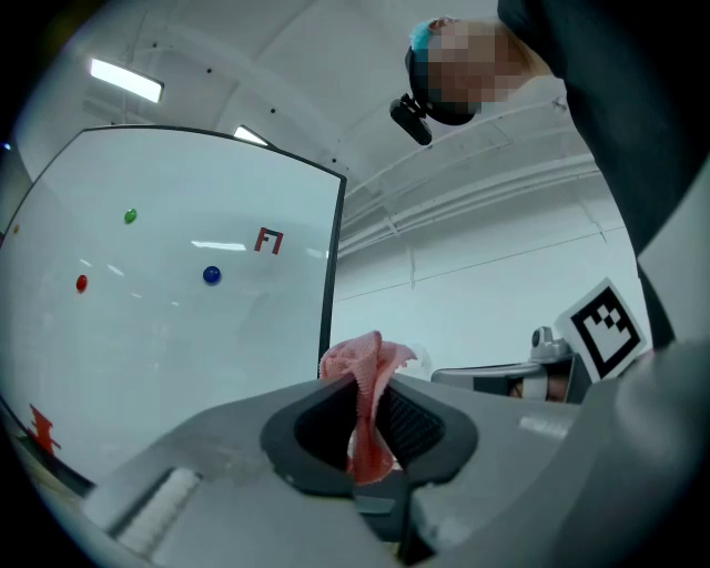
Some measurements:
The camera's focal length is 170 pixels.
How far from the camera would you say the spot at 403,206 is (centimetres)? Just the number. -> 246.7
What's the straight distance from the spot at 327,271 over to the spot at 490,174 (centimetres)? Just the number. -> 272.1
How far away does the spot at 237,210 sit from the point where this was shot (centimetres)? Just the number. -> 28.5
